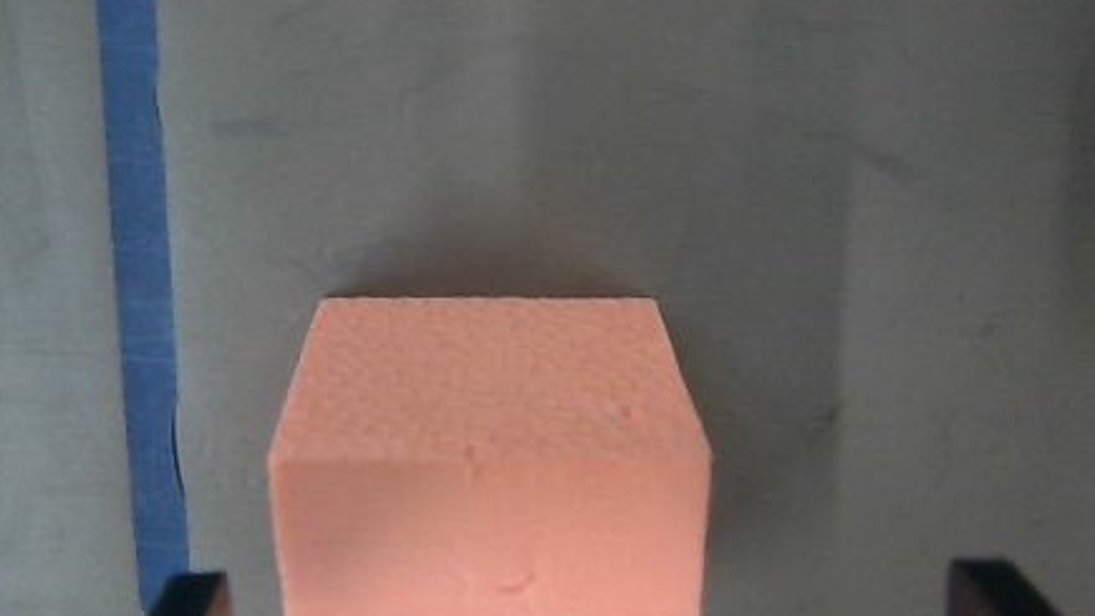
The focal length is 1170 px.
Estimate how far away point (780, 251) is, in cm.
20.6
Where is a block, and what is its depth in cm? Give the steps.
Position in the image: (493, 533)
Endpoints: (273, 535), (705, 535)
Size in pixels = 705 - 273 = 432 px
True size ≈ 5.7 cm
Distance = focal length × true size / size in pixels = 1170 × 5.7 / 432 = 15.4 cm
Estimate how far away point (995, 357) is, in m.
0.211
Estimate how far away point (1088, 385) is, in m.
0.212
